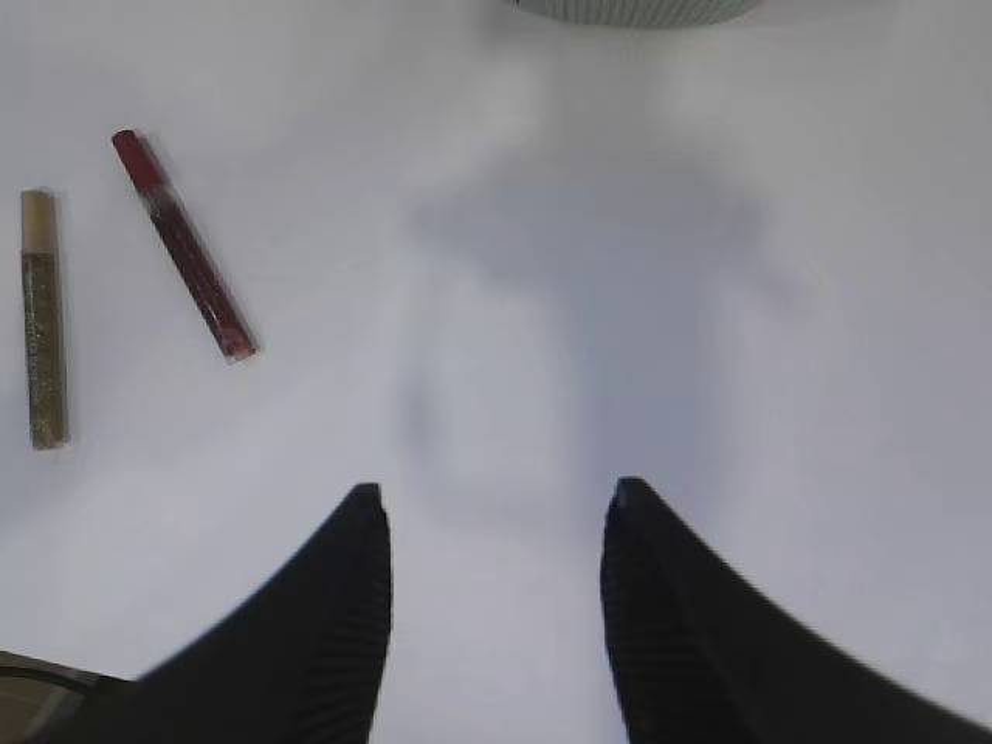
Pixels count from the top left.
| the red glitter glue tube z distance from camera (cm) | 38 |
| sideways alignment to the red glitter glue tube (cm; use signs: + is right) | -14 |
